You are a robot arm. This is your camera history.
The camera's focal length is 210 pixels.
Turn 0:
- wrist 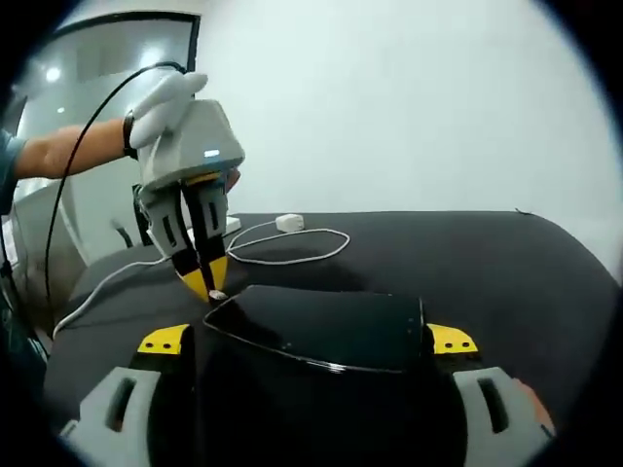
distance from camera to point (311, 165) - 23.0 inches
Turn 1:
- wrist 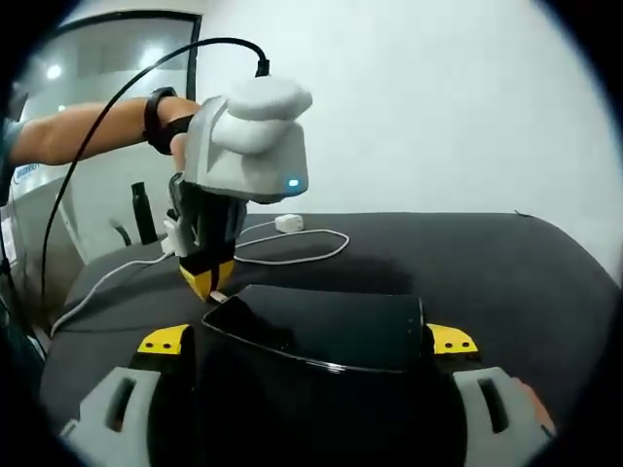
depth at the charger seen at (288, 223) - 16.6 inches
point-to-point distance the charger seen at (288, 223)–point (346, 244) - 6.3 inches
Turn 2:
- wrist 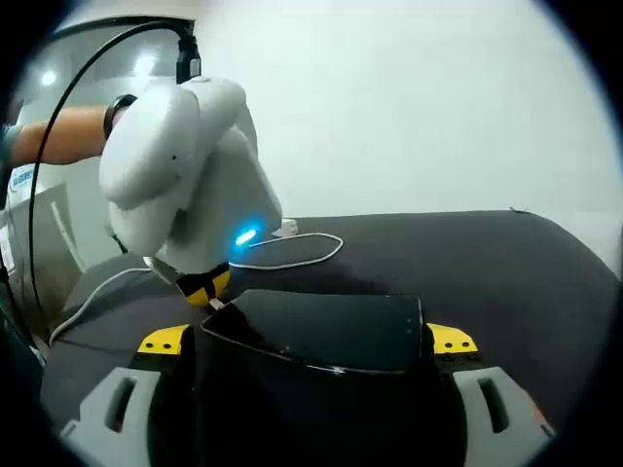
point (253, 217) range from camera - 3.1 inches
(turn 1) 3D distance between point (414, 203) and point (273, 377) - 18.2 inches
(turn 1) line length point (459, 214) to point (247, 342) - 18.0 inches
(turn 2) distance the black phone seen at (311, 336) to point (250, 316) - 2.3 inches
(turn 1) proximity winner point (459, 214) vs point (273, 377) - point (273, 377)
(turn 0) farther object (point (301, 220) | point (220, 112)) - point (301, 220)
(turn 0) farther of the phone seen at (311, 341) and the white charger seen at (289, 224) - the white charger
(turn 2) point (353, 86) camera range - 16.6 inches
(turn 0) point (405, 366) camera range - 3.0 inches
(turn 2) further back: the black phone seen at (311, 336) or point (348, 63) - point (348, 63)
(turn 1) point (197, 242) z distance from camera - 5.8 inches
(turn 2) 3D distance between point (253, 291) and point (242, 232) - 5.3 inches
